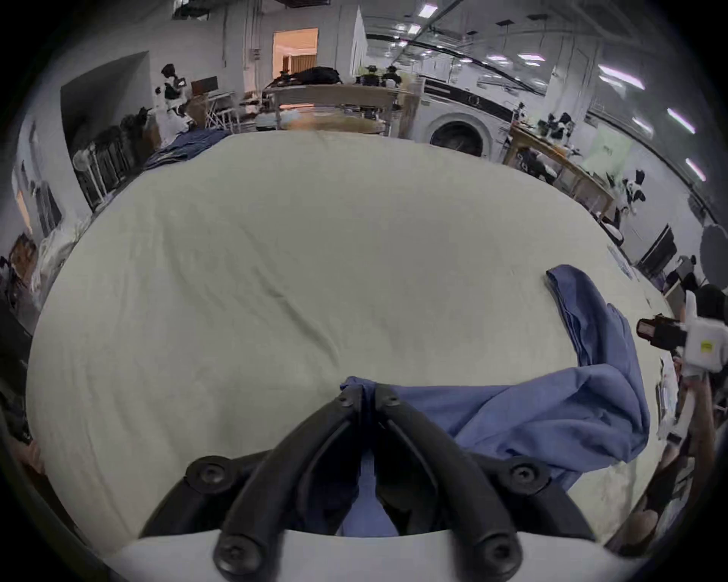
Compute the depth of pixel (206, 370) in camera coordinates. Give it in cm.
14.1 centimetres
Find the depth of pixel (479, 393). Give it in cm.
12.5 centimetres
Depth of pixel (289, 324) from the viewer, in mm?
177 millimetres
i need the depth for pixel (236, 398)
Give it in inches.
5.3 inches
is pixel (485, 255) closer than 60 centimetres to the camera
Yes
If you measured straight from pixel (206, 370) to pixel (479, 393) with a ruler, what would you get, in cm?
21.2 centimetres
